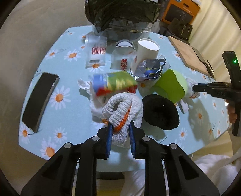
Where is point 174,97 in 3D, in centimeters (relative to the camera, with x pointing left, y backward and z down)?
(-11.9, -18.0, -0.1)

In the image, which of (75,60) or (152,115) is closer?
(152,115)

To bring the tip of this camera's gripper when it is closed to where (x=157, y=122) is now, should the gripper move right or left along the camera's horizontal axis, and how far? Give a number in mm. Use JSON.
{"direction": "right", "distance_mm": 60}

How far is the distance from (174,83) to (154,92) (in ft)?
0.239

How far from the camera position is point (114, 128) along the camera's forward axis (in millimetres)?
105

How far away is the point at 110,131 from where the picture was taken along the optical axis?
0.093 meters

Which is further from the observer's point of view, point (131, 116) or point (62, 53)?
point (62, 53)

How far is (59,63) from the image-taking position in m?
0.237

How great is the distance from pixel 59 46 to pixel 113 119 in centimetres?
38.1

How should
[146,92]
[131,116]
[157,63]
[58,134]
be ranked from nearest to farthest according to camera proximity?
[131,116] → [58,134] → [157,63] → [146,92]

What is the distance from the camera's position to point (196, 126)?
210 mm

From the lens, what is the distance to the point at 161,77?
200mm

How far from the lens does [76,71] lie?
0.232 meters

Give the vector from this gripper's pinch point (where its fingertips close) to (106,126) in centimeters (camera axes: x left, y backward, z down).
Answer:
(2.9, -5.4, 2.3)

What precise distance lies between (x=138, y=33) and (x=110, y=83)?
0.217 m

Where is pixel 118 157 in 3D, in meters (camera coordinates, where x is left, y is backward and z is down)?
(0.003, -0.160, 0.120)

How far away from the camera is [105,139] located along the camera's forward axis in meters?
0.077

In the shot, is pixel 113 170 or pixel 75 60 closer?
pixel 113 170

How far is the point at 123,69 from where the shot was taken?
0.828ft

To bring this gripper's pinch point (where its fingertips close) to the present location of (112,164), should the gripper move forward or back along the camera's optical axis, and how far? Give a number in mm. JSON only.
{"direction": "forward", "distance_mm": 22}

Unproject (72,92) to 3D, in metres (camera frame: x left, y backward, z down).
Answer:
(0.117, -0.205, -0.014)

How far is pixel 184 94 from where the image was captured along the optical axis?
5.90 inches

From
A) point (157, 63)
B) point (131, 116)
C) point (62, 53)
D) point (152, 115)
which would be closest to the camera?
point (131, 116)

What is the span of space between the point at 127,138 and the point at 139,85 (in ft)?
0.519

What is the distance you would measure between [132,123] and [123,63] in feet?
0.677

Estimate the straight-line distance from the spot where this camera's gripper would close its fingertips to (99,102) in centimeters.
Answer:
4.7

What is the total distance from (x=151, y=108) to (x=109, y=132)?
0.255ft
